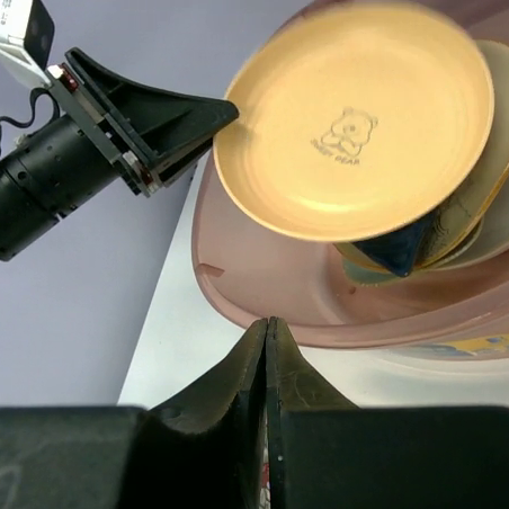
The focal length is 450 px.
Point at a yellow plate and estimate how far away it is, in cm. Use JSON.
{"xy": [356, 122], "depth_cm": 32.0}
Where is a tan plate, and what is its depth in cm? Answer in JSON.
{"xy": [508, 133], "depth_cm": 28.9}
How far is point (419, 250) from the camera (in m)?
0.305
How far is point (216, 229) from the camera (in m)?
0.426
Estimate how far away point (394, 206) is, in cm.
28.6
